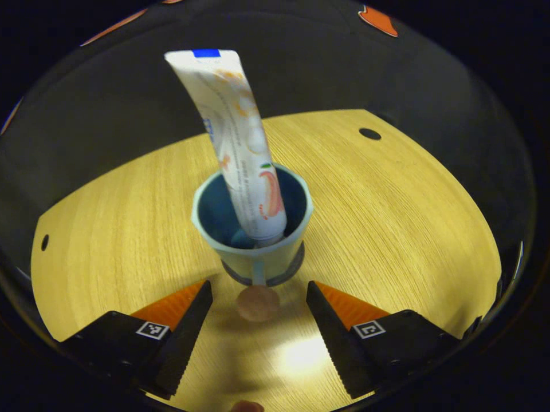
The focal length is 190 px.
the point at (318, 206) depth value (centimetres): 24.2
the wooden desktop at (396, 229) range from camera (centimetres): 21.7
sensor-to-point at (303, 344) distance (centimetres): 13.4
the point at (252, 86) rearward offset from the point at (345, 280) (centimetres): 10.0
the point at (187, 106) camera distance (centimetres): 25.9
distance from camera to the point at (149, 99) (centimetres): 20.8
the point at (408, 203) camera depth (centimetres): 24.2
